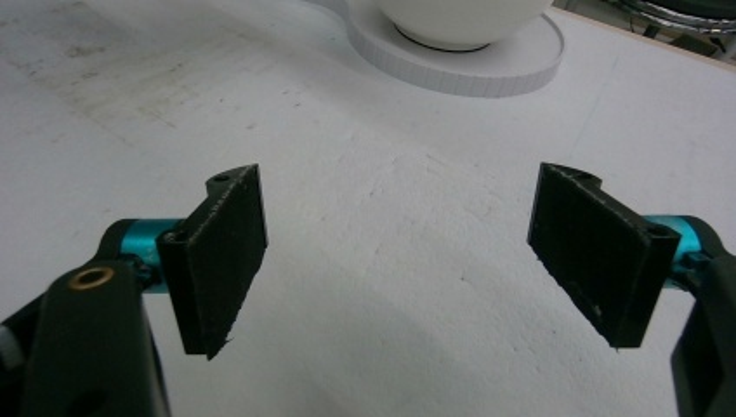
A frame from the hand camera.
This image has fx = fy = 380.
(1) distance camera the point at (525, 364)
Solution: Roughly 13.5 cm
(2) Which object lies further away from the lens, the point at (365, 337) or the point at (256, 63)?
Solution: The point at (256, 63)
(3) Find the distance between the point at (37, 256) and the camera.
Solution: Roughly 14.6 cm
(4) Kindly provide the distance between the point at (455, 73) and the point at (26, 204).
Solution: Roughly 23.3 cm
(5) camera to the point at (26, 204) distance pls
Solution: Roughly 16.2 cm
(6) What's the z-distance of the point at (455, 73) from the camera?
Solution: Roughly 24.0 cm
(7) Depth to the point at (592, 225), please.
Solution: Roughly 8.6 cm
